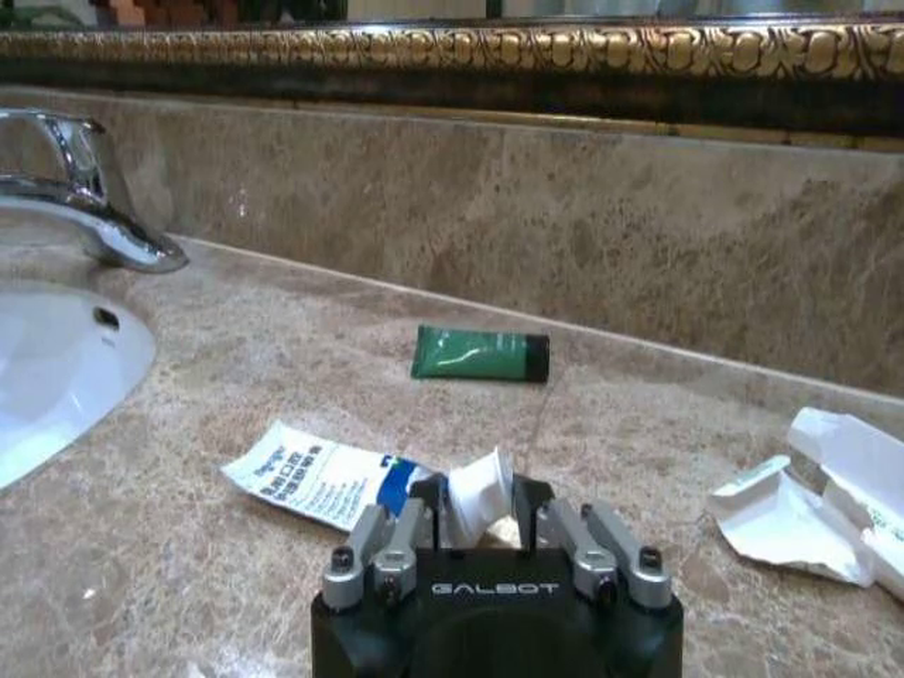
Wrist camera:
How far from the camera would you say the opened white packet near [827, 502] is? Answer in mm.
235
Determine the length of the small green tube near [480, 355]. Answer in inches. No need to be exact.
4
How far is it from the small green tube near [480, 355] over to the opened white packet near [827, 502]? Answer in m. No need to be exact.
0.21
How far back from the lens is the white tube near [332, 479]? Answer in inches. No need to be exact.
10
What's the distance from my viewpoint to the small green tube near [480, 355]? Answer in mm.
336
